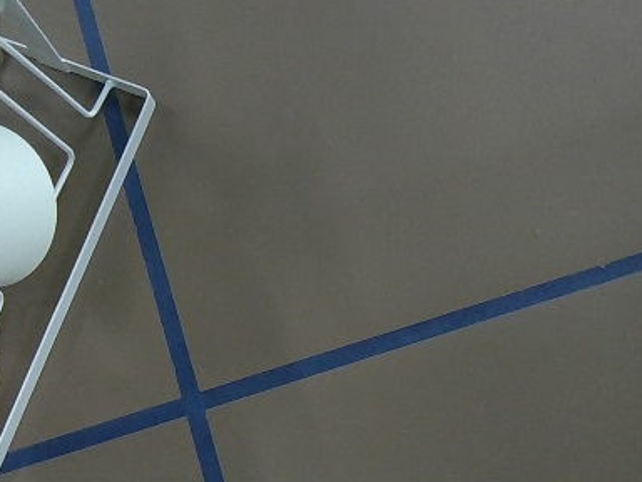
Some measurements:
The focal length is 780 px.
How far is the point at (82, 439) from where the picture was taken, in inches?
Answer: The point at (82, 439) has a depth from the camera of 16.2 in.
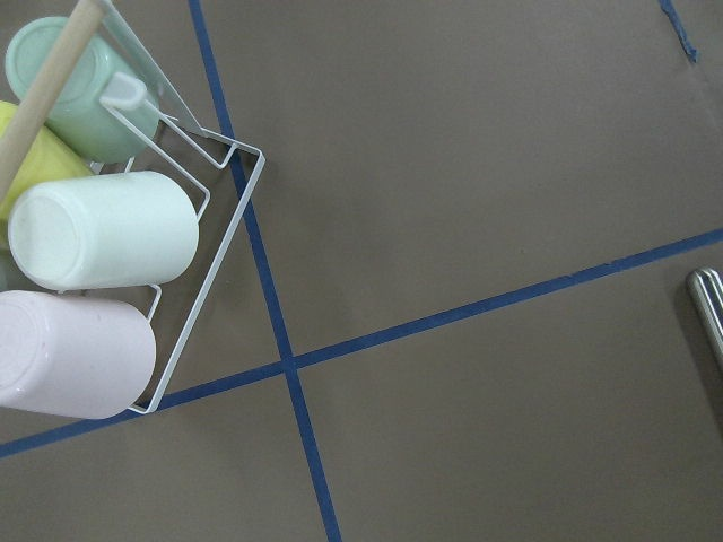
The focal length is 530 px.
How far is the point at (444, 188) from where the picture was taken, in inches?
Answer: The point at (444, 188) has a depth from the camera of 17.2 in.
